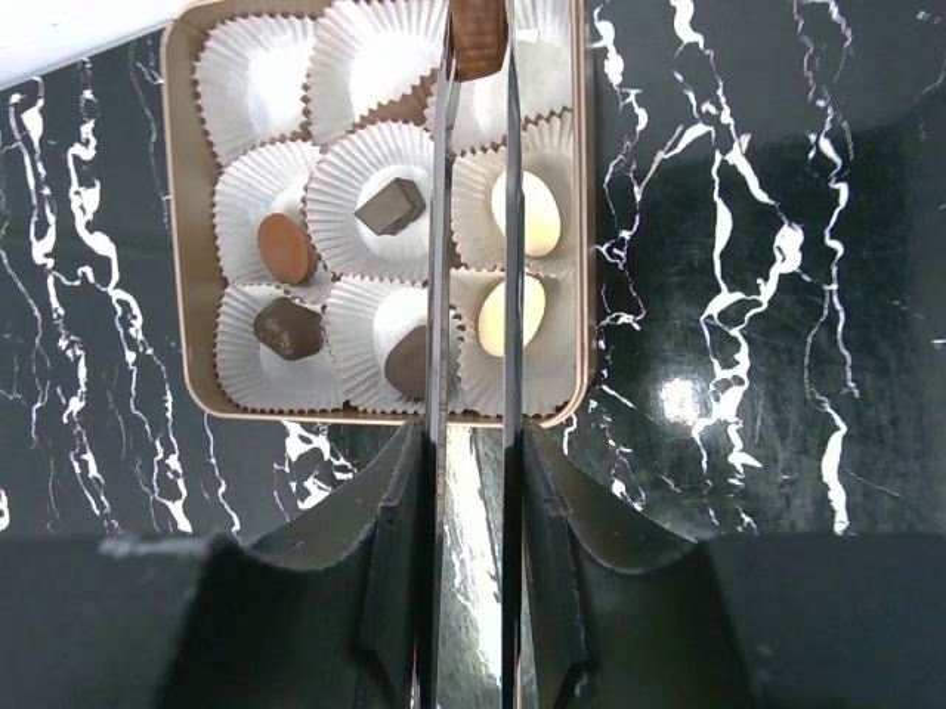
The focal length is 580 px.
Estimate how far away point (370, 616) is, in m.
0.066
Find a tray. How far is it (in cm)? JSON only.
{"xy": [192, 166], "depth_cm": 27.2}
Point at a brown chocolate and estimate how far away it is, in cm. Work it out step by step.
Location: (287, 325)
Edge pixels: (278, 355), (301, 306)
Span in pixels = sqrt((301 - 278)^2 + (355 - 306)^2) = 54 px
True span: about 2.7 cm
Distance from the camera = focal length * true span / span in pixels = 580 * 2.7 / 54 = 29.0 cm
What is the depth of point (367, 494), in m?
0.096
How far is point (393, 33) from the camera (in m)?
0.263
